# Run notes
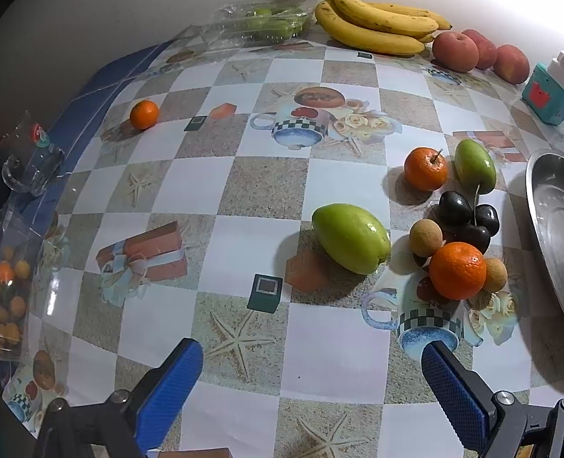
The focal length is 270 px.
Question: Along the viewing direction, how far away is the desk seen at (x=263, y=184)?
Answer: It's 213 millimeters away.

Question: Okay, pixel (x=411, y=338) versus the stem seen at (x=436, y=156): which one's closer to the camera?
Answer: pixel (x=411, y=338)

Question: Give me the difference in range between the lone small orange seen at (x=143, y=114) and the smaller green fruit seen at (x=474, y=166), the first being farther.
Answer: The gap is 88 millimeters.

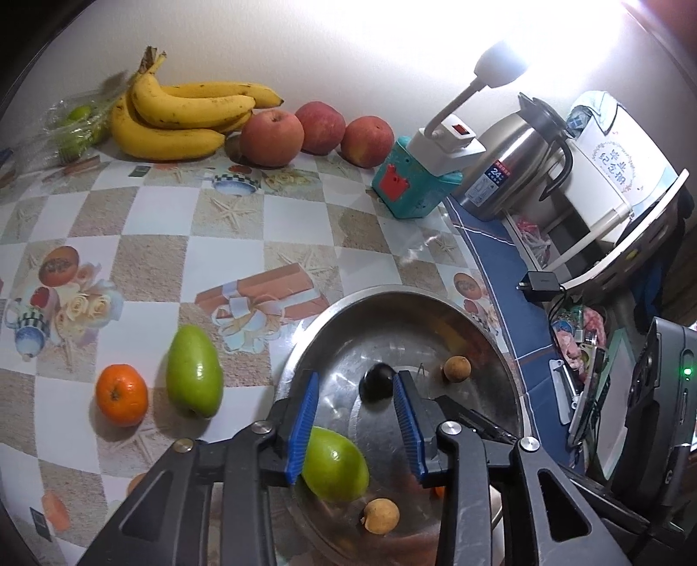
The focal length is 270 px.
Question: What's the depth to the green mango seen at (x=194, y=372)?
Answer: I'd say 122 millimeters.

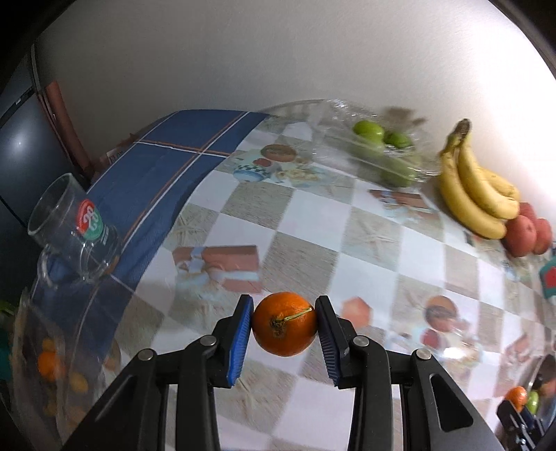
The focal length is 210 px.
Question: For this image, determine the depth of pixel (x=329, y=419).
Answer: 131 millimeters from the camera.

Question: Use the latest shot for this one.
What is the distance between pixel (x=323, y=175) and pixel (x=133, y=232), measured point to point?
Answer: Around 256 millimeters, point to point.

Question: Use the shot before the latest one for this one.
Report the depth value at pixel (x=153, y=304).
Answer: Around 154 millimeters.

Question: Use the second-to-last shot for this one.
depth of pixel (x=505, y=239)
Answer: 475 millimeters.

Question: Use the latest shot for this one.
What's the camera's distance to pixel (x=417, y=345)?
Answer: The depth is 159 millimeters.

